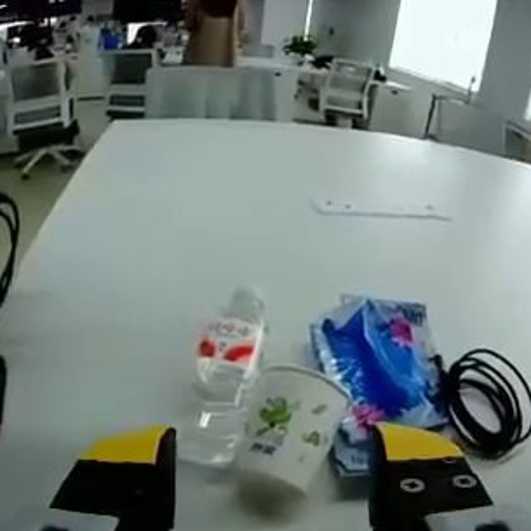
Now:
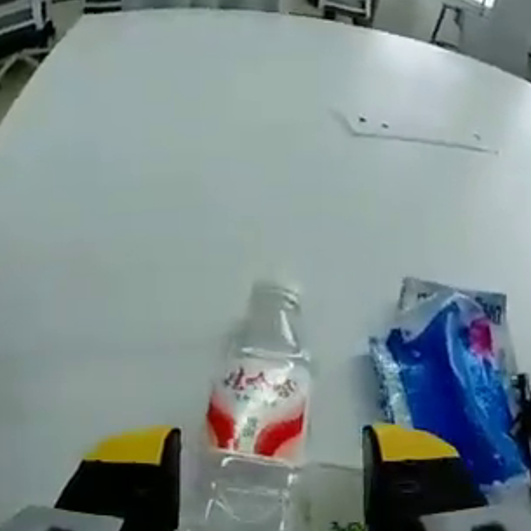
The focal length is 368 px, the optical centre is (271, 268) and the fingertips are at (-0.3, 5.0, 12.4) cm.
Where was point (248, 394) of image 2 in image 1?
[222, 332]
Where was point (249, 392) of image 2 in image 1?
[223, 331]
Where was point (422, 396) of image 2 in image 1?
[350, 365]
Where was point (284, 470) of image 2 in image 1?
[241, 372]
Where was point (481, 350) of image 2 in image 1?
[402, 340]
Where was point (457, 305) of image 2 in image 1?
[372, 305]
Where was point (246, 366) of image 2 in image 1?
[223, 320]
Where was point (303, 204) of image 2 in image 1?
[276, 256]
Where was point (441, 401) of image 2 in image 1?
[365, 369]
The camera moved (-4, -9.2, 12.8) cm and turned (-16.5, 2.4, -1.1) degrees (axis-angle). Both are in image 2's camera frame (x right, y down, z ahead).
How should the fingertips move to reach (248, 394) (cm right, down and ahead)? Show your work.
Same point in image 1: (222, 332)
Lens distortion: small
With the camera's turn undone = (222, 332) rotated by (16.5, -2.4, 1.1) degrees = (206, 224)
Parallax in y = 224 − 394 = -170 px
Pixels from centre = 224 − 268 = -44 px
Depth = (focal length × move down − pixels from centre × move ahead) ÷ parallax = (368 × (-9.2) − (-44) × 12.8) ÷ (-170) = (-3385.6 − (-563.2)) ÷ (-170) = -2822.4 ÷ (-170) = 16.6 cm
Right of the camera ≈ -1.1 cm
Down from the camera ≈ 5.9 cm
From the fingertips = (right, down, depth) − fingertips = (-1.1, 5.9, 16.6) − (-0.3, 5.0, 12.4) = (-0.8, 0.9, 4.2) cm
Is that point where the fingertips would close? no
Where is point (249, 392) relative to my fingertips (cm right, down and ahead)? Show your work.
Same point in image 1: (223, 331)
Lens distortion: small
With the camera's turn undone = (223, 331) rotated by (16.5, -2.4, 1.1) degrees = (207, 223)
Parallax in y = 223 − 392 = -169 px
Pixels from centre = 223 − 268 = -45 px
Depth = (focal length × move down − pixels from centre × move ahead) ÷ parallax = (368 × (-9.2) − (-45) × 12.8) ÷ (-169) = (-3385.6 − (-576)) ÷ (-169) = -2809.6 ÷ (-169) = 16.6 cm
Right of the camera ≈ -1.0 cm
Down from the camera ≈ 5.8 cm
From the fingertips = (right, down, depth) − fingertips = (-1.0, 5.8, 16.6) − (-0.3, 5.0, 12.4) = (-0.7, 0.8, 4.2) cm
Is that point where the fingertips would close? no
